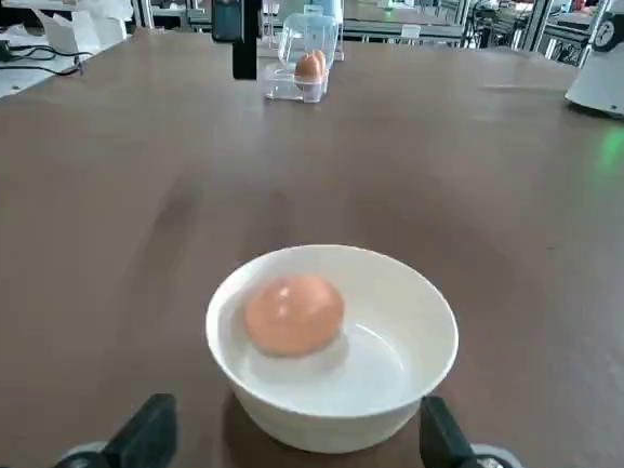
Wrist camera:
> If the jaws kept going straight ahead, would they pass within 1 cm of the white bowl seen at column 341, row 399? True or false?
false
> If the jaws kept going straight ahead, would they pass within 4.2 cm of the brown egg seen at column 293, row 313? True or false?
true
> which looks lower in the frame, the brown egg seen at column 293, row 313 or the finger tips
the finger tips
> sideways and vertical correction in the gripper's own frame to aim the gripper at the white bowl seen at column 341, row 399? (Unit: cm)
1.7 cm to the right and 2.4 cm down
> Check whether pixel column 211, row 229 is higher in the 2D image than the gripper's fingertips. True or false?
true
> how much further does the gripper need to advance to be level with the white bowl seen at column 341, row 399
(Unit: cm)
around 5.3 cm
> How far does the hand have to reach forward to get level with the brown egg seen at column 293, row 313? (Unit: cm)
around 6.6 cm
